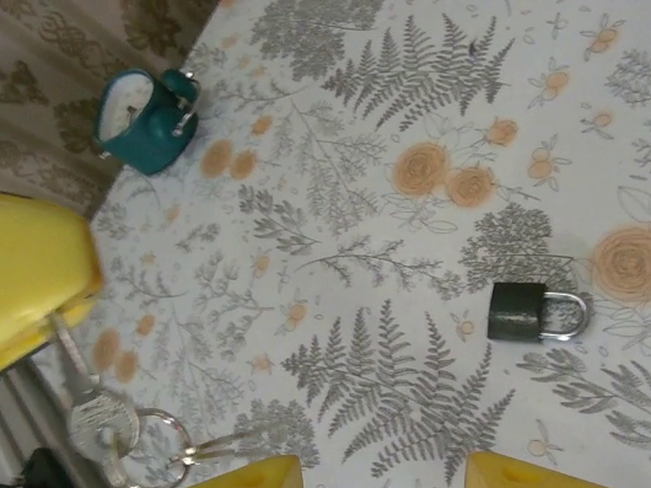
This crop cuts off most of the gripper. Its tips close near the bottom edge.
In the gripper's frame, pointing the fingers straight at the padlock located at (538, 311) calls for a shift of 82 mm right and 39 mm down.
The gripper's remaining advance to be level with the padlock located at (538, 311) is 148 mm.
